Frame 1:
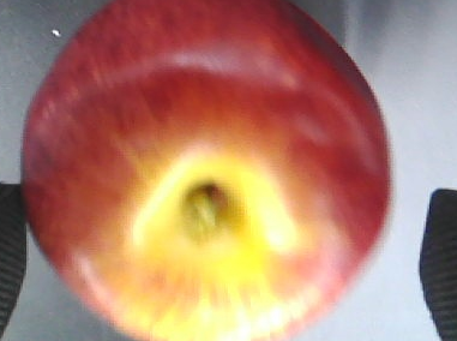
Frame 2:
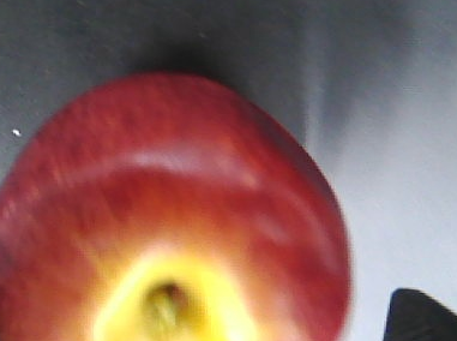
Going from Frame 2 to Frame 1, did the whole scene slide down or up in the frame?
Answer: Up.
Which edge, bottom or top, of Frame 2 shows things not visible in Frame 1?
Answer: Top.
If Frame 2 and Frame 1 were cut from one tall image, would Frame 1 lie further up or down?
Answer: Down.
